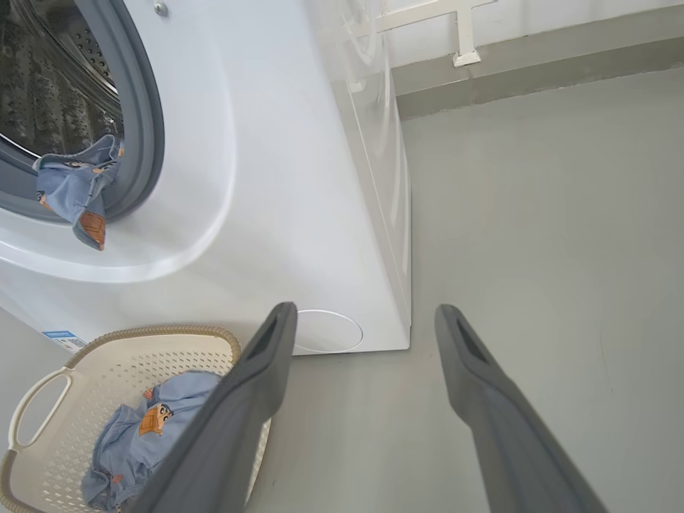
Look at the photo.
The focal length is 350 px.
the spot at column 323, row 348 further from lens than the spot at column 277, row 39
yes
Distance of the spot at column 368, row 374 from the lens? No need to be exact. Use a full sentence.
The spot at column 368, row 374 sits 466 millimeters from the camera.
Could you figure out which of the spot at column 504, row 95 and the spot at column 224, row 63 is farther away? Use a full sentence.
Of the two, the spot at column 504, row 95 and the spot at column 224, row 63, the farther is the spot at column 504, row 95.
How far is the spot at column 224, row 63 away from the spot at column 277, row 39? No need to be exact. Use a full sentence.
distance from the spot at column 224, row 63 to the spot at column 277, row 39 is roughly 40 millimeters
